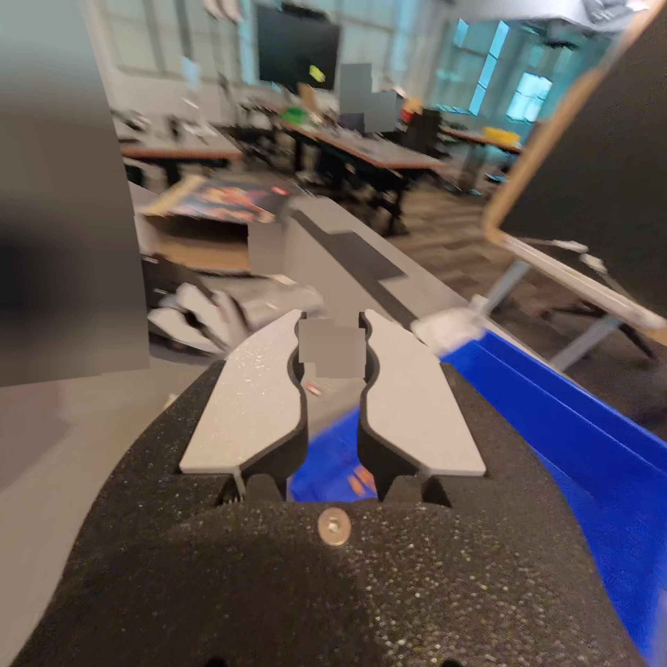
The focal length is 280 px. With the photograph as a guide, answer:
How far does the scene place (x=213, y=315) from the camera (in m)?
0.36

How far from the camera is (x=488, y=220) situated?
1.563ft

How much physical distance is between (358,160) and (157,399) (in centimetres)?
281.2

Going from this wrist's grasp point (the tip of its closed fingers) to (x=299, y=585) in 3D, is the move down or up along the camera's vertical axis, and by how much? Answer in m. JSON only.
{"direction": "down", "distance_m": 0.048}

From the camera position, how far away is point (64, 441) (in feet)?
0.97

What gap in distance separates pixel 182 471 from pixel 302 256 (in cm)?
62.8

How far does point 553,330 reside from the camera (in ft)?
6.55

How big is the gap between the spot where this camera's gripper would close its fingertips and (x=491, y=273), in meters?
2.89

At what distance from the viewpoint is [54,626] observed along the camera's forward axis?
4.1cm

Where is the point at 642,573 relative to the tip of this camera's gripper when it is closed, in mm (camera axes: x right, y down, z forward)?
(217, 178, 52)

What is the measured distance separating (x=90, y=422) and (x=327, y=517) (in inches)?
15.09

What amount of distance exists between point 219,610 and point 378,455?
4.2cm

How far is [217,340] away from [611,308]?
0.49 m

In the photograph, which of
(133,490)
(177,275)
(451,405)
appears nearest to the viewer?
(133,490)

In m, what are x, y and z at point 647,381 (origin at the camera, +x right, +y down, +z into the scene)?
(1.931, 0.294, 1.720)

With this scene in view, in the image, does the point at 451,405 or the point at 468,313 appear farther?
the point at 468,313

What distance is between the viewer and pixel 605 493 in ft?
0.97

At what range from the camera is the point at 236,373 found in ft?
0.29

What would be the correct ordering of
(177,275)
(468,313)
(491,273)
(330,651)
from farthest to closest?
1. (491,273)
2. (468,313)
3. (177,275)
4. (330,651)

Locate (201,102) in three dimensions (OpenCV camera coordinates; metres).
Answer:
(-2.328, -4.071, 4.927)

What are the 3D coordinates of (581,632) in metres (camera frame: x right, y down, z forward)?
(0.035, 0.042, 0.039)

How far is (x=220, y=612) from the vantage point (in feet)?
0.13

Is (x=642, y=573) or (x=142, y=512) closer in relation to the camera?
(x=142, y=512)

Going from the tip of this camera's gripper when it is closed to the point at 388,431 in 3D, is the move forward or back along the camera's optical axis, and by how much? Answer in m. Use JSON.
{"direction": "back", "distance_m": 0.073}

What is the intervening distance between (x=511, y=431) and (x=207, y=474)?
7.4 cm

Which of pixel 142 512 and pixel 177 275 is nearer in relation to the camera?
pixel 142 512

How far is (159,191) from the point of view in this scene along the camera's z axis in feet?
7.94
